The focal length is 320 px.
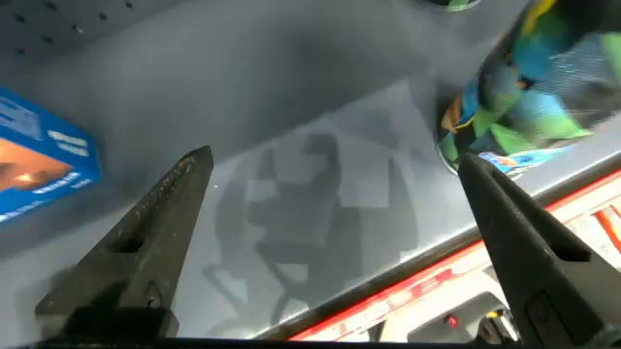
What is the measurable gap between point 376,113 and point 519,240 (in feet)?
0.54

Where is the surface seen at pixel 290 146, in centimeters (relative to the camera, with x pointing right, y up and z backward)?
(-1.6, 2.3, -23.7)

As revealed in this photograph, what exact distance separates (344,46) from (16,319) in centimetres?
31.1

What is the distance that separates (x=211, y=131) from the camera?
0.25 m

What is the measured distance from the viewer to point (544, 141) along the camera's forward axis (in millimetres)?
145

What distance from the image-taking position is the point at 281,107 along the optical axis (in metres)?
0.25

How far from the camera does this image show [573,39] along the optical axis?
0.347 ft

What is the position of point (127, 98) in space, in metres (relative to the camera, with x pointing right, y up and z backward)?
(-0.153, 0.066, -0.261)

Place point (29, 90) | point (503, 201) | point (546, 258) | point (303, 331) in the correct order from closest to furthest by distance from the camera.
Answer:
point (546, 258) → point (503, 201) → point (303, 331) → point (29, 90)

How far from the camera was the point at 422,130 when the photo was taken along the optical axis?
23.4cm

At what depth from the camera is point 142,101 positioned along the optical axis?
0.851ft

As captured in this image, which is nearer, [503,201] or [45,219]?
[503,201]

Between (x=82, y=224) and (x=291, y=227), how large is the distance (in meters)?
0.16

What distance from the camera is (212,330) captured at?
203mm

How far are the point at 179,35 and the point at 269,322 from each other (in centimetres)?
24.7

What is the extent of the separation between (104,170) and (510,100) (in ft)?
0.89

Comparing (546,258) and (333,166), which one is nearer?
(546,258)

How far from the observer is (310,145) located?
23.6 centimetres

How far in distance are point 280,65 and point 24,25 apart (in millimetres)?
201

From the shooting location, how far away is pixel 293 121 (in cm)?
24.3

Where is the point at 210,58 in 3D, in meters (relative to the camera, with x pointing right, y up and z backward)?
(-0.086, 0.101, -0.267)

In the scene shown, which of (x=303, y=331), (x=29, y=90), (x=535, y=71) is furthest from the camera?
(x=29, y=90)
